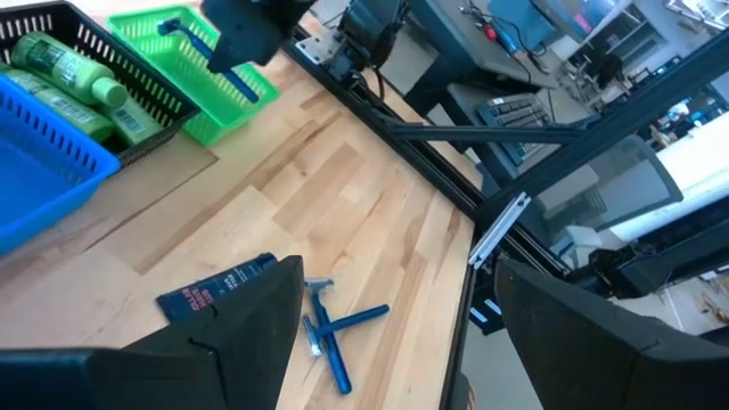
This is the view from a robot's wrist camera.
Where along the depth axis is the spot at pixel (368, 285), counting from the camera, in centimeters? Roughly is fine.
45 centimeters
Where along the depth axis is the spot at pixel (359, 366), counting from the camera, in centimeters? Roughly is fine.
38 centimeters
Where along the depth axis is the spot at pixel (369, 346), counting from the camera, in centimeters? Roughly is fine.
40 centimeters
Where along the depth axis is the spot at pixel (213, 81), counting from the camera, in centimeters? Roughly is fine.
47 centimeters
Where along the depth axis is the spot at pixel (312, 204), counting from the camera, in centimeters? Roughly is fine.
46 centimeters
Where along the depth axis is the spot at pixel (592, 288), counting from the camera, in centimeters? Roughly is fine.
66 centimeters
